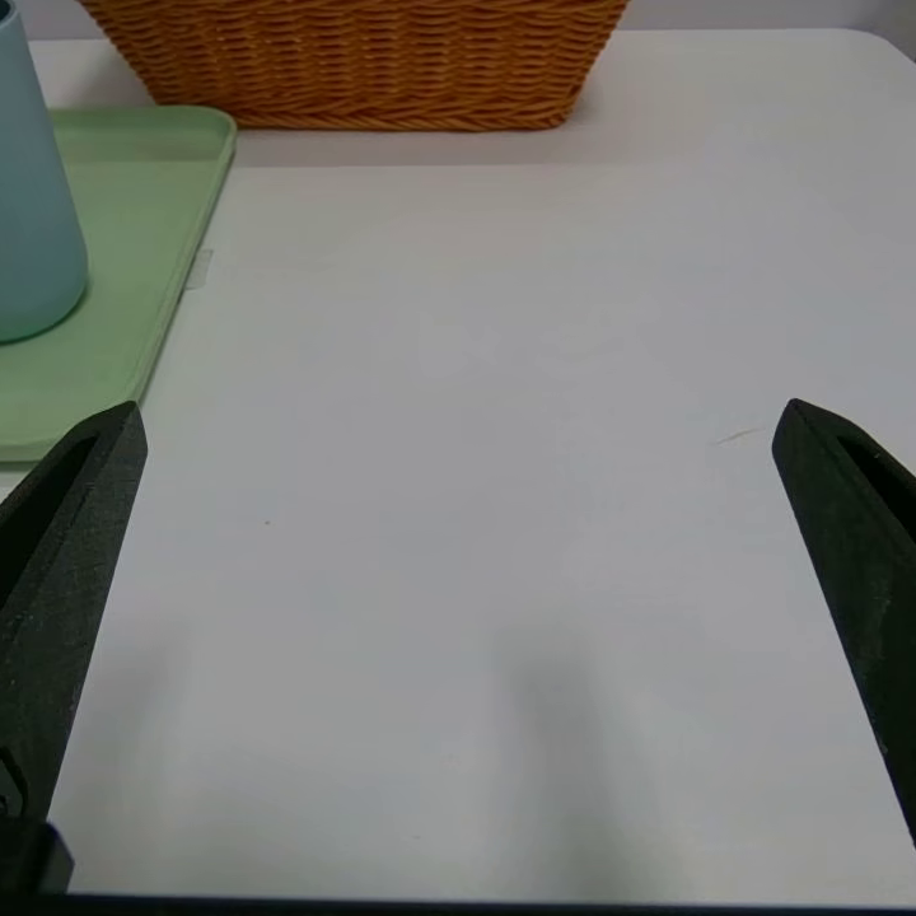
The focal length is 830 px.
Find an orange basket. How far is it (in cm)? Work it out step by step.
Location: (342, 65)
Opposite edges: (130, 65), (592, 65)
Apparent size = 592 − 130 = 462 px
Physical size ≈ 23.4 cm
Depth = focal length × physical size ÷ apparent size = 830 × 23.4 ÷ 462 = 42.0 cm
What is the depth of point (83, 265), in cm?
32.0
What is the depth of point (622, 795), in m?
0.185
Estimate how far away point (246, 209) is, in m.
0.385
